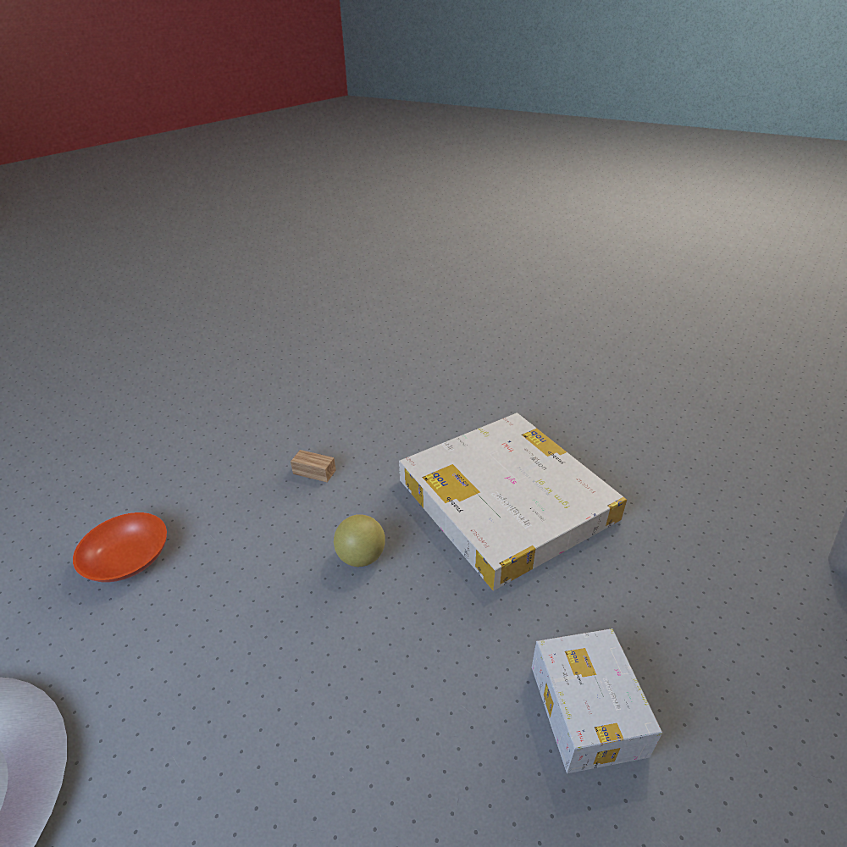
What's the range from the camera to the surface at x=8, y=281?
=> About 131.9 centimetres
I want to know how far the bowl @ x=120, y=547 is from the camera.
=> About 67.1 centimetres
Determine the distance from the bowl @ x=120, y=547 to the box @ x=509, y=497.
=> About 46.5 centimetres
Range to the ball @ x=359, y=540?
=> About 61.2 centimetres
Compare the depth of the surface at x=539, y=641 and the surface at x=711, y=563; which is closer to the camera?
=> The surface at x=539, y=641
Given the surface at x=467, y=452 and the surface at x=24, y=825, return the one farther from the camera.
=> The surface at x=467, y=452
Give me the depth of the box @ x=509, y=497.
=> About 67.9 centimetres
